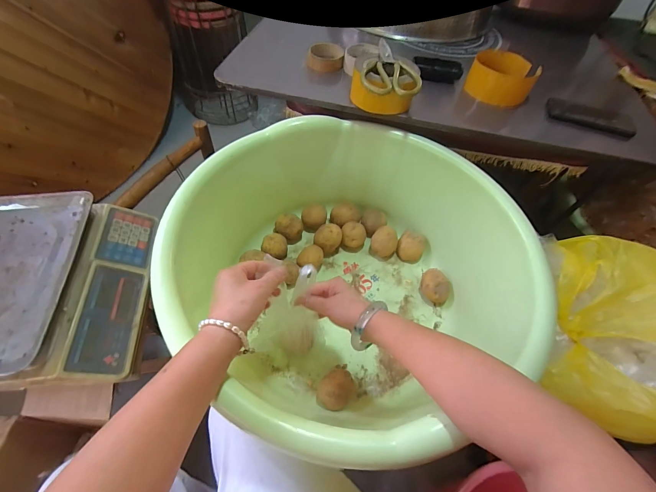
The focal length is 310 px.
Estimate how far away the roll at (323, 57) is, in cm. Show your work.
Edge pixels: (306, 58), (343, 58)
Actual size across the line of sight ≈ 8.3 cm
Size in pixels = 343 - 306 = 37 px
Distance from the camera = focal length · actual size / size in pixels = 310 · 8.3 / 37 = 69.5 cm
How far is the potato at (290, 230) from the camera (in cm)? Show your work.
Edge pixels: (288, 213), (288, 244)
Actual size across the line of sight ≈ 7.0 cm
Size in pixels = 244 - 213 = 31 px
Distance from the camera = focal length · actual size / size in pixels = 310 · 7.0 / 31 = 70.0 cm
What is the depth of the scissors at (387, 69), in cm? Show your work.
Edge pixels: (362, 58), (411, 99)
Actual size across the line of sight ≈ 11.9 cm
Size in pixels = √((411 - 362)² + (99 - 58)²) = 64 px
Distance from the camera = focal length · actual size / size in pixels = 310 · 11.9 / 64 = 57.6 cm
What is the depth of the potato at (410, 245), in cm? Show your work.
Edge pixels: (416, 232), (405, 262)
Actual size across the line of sight ≈ 7.1 cm
Size in pixels = √((416 - 405)² + (262 - 232)²) = 32 px
Distance from the camera = focal length · actual size / size in pixels = 310 · 7.1 / 32 = 68.8 cm
